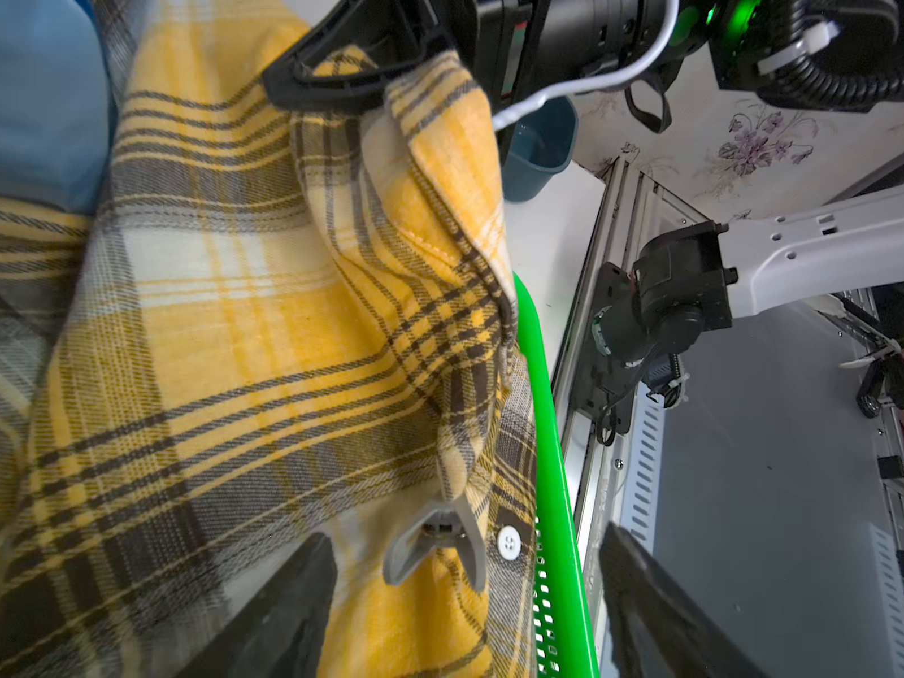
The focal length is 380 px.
Which way should the end effector shift to line up with the white button at [509, 542], left or right?
(A) right (B) left

A

Would the gripper still be short of the white button at [509, 542] after advancing 0.1 m in the direction it points?
(A) Yes (B) No

B

